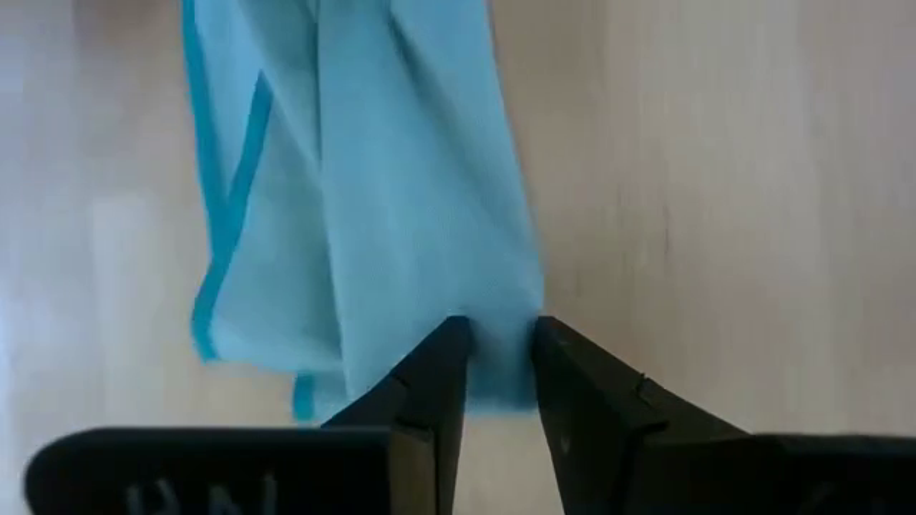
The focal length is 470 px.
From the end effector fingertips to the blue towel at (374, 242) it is 4.5 centimeters.
